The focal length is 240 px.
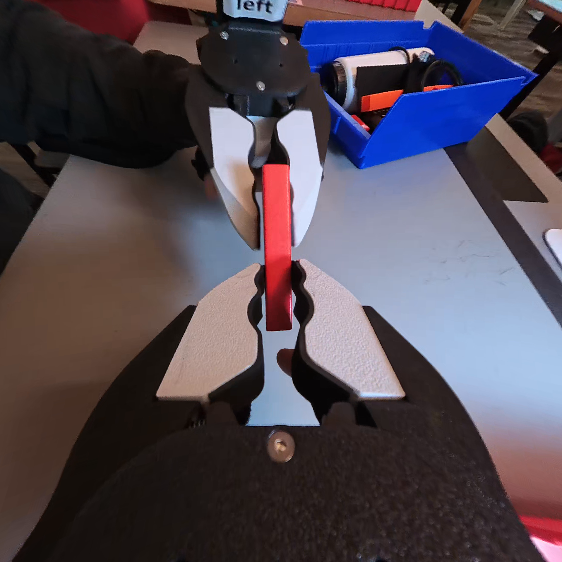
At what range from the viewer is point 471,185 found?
370 mm

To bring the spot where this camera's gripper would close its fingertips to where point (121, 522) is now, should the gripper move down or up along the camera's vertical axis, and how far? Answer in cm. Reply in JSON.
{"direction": "down", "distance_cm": 5.0}

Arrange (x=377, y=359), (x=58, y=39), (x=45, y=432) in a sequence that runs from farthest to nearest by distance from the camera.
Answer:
(x=58, y=39), (x=45, y=432), (x=377, y=359)

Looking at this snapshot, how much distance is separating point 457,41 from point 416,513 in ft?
2.114

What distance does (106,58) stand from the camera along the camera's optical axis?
0.234 meters

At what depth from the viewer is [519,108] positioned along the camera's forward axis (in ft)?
7.721

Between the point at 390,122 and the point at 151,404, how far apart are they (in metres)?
0.358

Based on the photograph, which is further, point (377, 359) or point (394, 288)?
point (394, 288)

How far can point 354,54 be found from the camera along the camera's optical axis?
0.400 meters

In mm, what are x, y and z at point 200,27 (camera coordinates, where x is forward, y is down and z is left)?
(572, -616, 195)

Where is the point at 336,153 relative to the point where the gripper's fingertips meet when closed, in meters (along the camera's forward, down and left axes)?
(0.222, -0.189, -0.087)

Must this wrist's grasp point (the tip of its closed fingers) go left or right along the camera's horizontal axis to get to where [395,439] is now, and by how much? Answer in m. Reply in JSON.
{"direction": "right", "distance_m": 0.025}

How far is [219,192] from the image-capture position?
0.145 meters

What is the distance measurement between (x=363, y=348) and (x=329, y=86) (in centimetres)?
44.6

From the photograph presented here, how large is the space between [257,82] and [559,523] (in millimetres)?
353

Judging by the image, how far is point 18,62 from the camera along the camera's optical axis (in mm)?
227

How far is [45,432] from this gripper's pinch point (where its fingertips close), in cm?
19.7

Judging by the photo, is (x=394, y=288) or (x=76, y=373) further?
(x=394, y=288)

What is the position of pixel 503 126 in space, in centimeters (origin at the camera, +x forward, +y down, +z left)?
(48.3, -31.6, -45.5)

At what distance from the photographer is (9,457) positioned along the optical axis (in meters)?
0.153

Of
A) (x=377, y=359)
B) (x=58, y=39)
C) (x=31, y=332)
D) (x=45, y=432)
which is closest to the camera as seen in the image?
(x=377, y=359)

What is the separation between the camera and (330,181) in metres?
0.332

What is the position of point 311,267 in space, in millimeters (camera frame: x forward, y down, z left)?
(119, -7, -15)

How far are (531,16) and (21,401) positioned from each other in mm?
7657

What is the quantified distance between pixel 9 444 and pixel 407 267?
0.369m

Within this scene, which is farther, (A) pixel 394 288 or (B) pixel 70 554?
(A) pixel 394 288

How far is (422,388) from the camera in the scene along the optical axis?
64 mm
